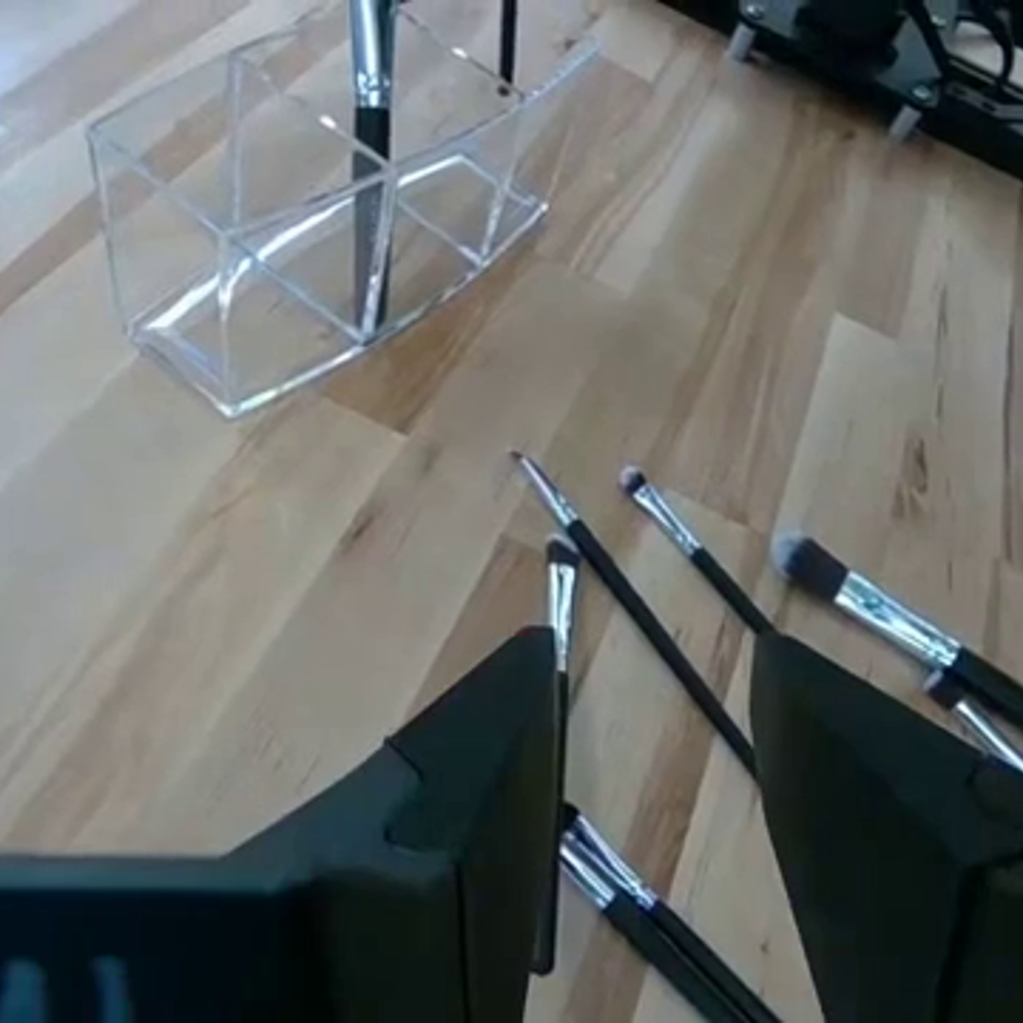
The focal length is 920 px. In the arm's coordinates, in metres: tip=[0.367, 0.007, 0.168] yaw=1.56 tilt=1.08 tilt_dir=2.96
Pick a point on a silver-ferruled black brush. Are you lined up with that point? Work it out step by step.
Silver-ferruled black brush: at (805, 564)
Spot straight below the gripper: (440, 994)
Error right in the picture: about 0.111 m
Error up in the picture: about 0.141 m
Picture right, in the arm's axes = (cos(yaw), sin(yaw)) = (cos(1.56), sin(1.56)) = (0.011, 1.000)
Picture up, in the arm's axes = (-sin(yaw), cos(yaw)) = (-1.000, 0.011)
Move = error right * picture right + error up * picture up = 0.111 * (0.011, 1.000) + 0.141 * (-1.000, 0.011) = (-0.140, 0.113) m
New position = tip + move = (0.367, 0.007) + (-0.140, 0.113) = (0.227, 0.120) m
Distance to move = sqrt((-0.140)^2 + 0.113^2) = 0.180 m
Lined up (within 0.02 m)? 0.180 >= 0.02, so no
